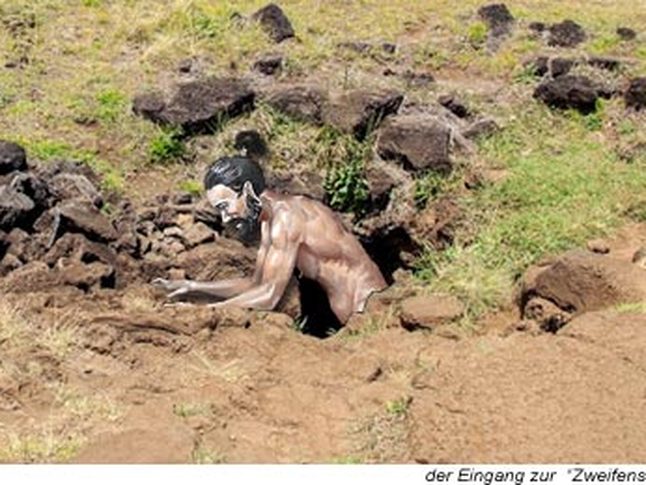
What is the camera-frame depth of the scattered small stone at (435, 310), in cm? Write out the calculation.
Edges: (397, 313), (466, 310)
Physical size across the view: about 39.4 cm
Apparent size = sqrt((466 - 397)^2 + (313 - 310)^2) = 69 px
Focal length: about 1200 px
Depth = focal length * physical size / apparent size = 1200 * 39.4 / 69 = 685.2 cm
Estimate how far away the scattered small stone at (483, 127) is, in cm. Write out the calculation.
Edges: (462, 135), (498, 123)
Physical size across the view: about 30.6 cm
Apparent size = sqrt((498 - 462)^2 + (135 - 123)^2) = 38 px
Depth = focal length * physical size / apparent size = 1200 * 30.6 / 38 = 966.3 cm
